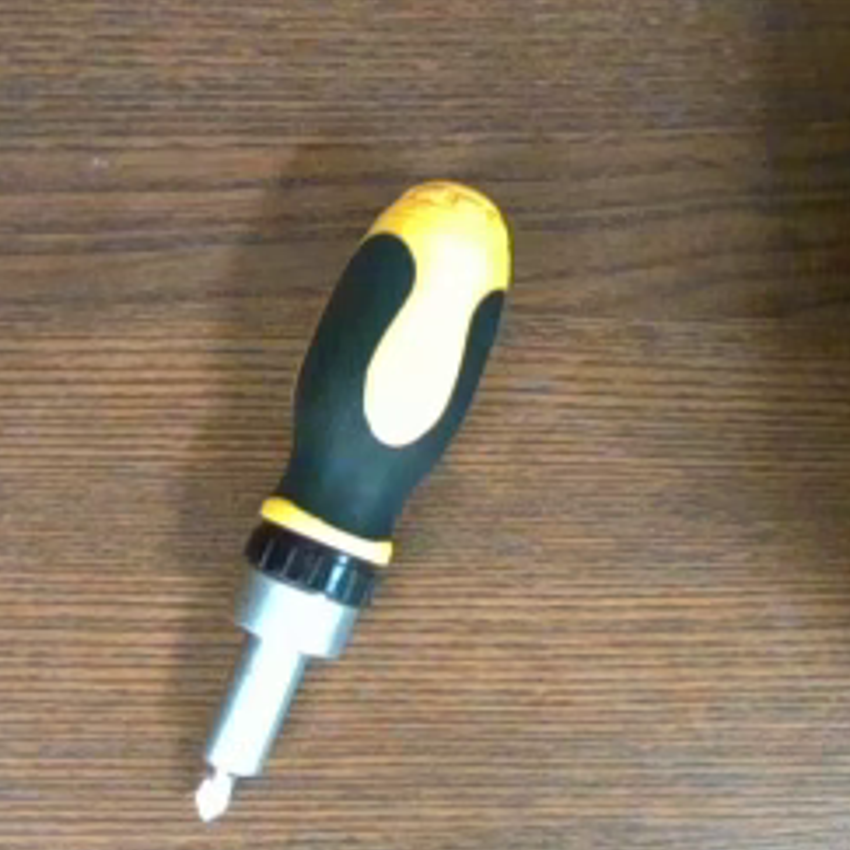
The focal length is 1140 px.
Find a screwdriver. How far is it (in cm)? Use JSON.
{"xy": [365, 480], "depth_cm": 19.2}
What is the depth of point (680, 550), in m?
0.224
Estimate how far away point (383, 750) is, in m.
0.217
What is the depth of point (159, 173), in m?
0.215
